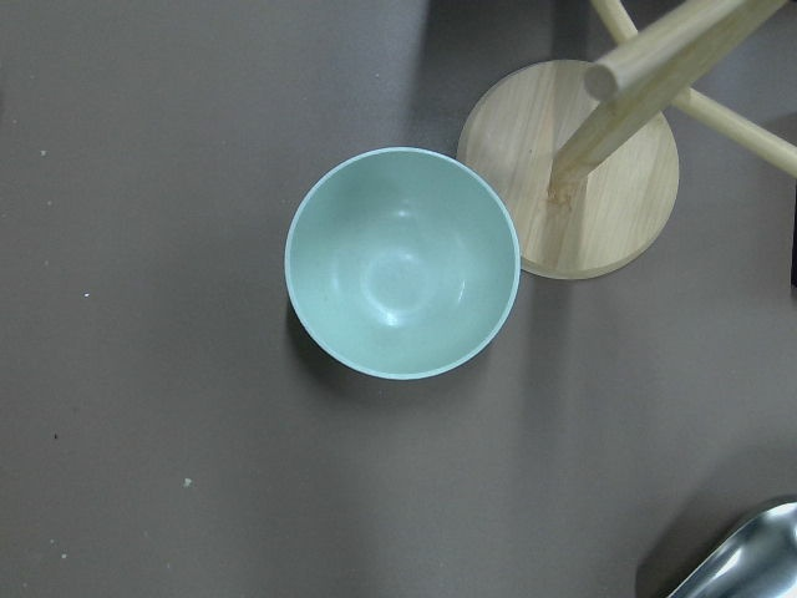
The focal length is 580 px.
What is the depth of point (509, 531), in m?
0.369
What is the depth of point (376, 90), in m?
0.398
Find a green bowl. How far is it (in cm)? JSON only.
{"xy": [401, 262], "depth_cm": 37.5}
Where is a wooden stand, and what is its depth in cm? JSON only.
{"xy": [574, 175], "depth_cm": 36.3}
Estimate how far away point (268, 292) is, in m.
0.381
